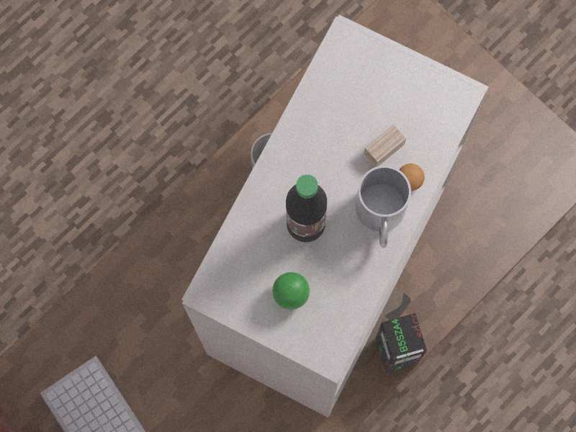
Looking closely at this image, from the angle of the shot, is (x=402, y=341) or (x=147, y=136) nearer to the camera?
(x=402, y=341)

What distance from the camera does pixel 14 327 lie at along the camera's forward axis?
3.35m

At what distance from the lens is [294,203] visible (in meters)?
1.89

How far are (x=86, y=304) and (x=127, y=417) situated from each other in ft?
0.79

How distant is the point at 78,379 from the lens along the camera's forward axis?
2578 millimetres

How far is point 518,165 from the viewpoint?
269.0 centimetres

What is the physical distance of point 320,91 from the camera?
210.7 cm

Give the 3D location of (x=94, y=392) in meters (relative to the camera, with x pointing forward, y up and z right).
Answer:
(2.571, -0.341, -0.373)

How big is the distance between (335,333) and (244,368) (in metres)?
0.51

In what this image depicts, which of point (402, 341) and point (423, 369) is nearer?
point (402, 341)

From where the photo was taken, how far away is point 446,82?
2.11 m

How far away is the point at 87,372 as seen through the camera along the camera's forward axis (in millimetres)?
2580

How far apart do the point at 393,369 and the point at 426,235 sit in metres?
0.28

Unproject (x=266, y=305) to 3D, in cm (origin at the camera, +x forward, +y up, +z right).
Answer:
(202.8, -13.7, -3.3)

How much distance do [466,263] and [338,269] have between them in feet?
2.18

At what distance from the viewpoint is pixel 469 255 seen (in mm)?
2647
